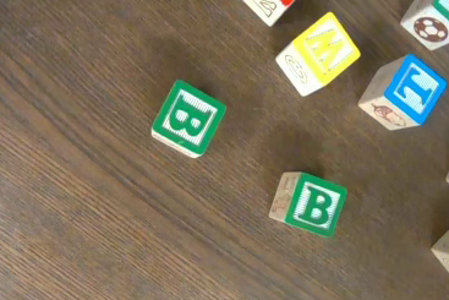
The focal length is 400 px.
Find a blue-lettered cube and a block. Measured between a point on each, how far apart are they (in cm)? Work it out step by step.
Blue-lettered cube: pixel (405, 90), depth ≈ 22.5 cm
Block: pixel (321, 53), depth ≈ 21.6 cm
Difference across the image ≈ 5.3 cm
Depth difference = 22.5 - 21.6 = 0.9 cm
Total distance = sqrt(difference across the image^2 + depth difference^2) = sqrt(5.3^2 + 0.9^2) = 5.4 cm
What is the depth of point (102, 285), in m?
0.232
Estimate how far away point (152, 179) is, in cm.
23.4
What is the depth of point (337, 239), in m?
0.257
